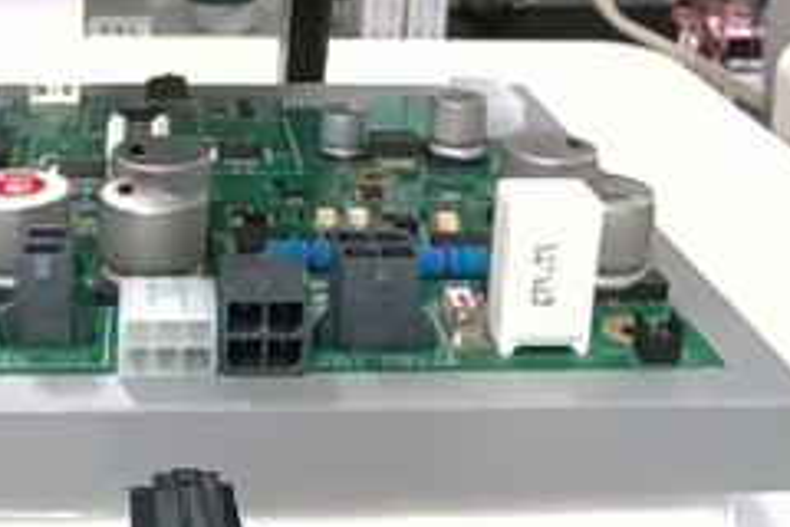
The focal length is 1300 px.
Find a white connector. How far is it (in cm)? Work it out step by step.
Location: (153, 324)
Edges: (120, 327), (215, 327)
Size in the image = 215 - 120 = 95 px
Actual size: about 1.4 cm
Distance from the camera = focal length * actual size / size in the image = 1300 * 1.4 / 95 = 19.2 cm
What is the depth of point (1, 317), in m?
0.21
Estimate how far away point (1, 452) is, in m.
0.18
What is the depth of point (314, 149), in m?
0.29
